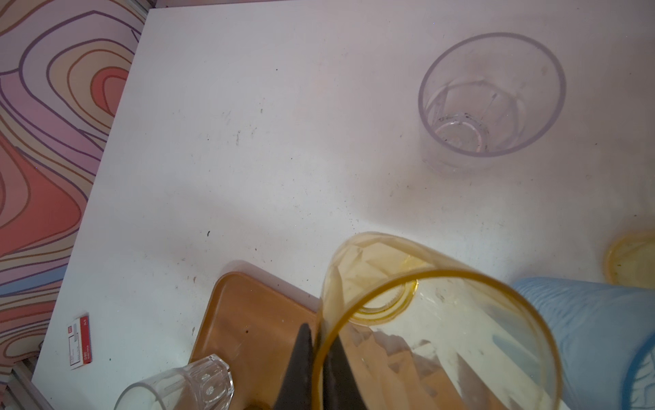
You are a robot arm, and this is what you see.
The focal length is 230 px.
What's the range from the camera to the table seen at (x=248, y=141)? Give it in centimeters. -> 32.9
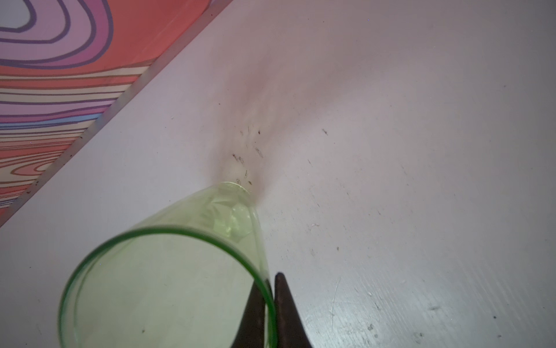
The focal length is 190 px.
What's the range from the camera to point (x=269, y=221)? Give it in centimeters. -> 21.9
